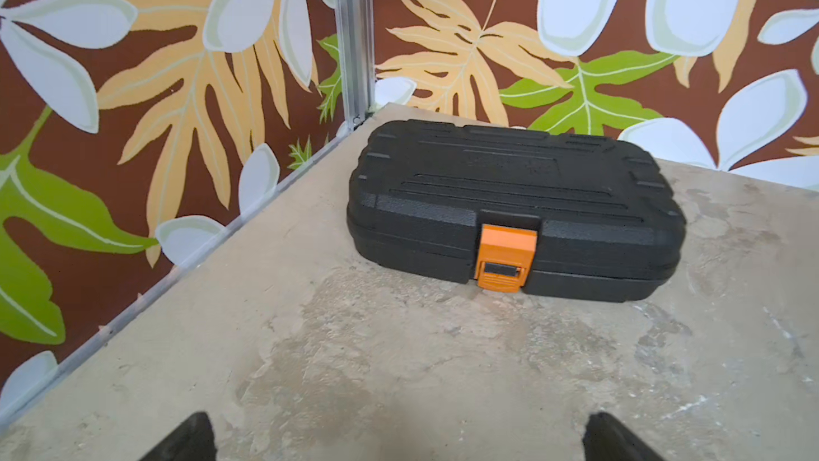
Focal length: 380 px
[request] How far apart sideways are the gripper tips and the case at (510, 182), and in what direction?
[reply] About 8.2 cm right, I think.
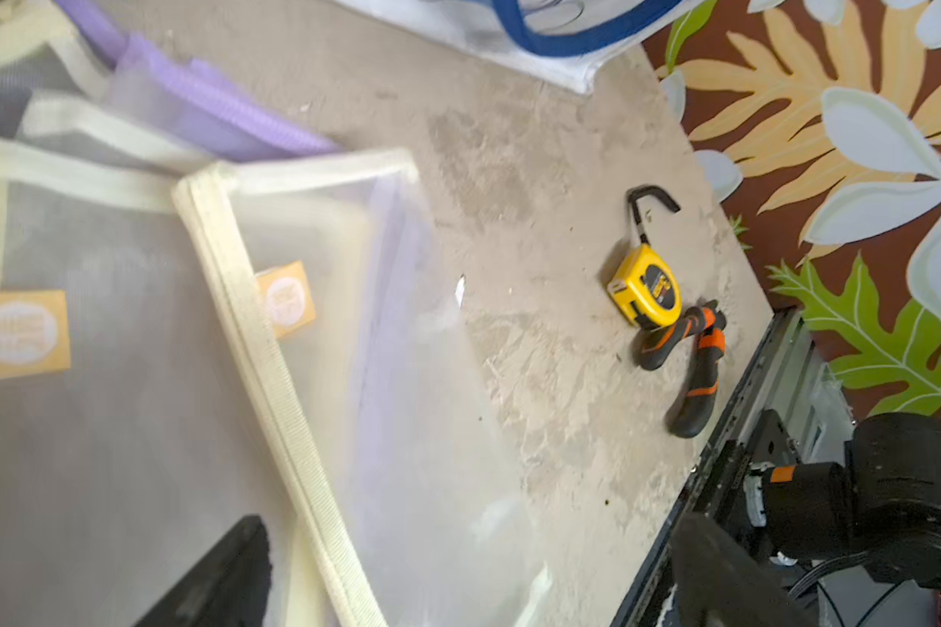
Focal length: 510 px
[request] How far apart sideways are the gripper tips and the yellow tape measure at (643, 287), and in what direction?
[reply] About 12.3 cm right, I think.
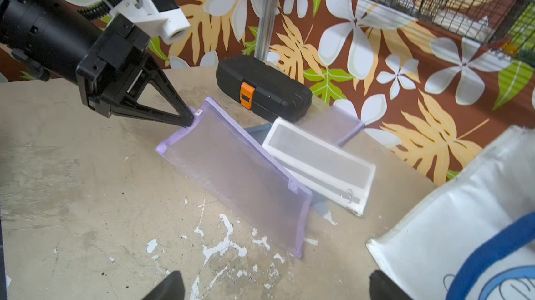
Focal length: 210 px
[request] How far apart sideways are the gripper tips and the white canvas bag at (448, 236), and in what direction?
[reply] About 19.9 cm right, I think.
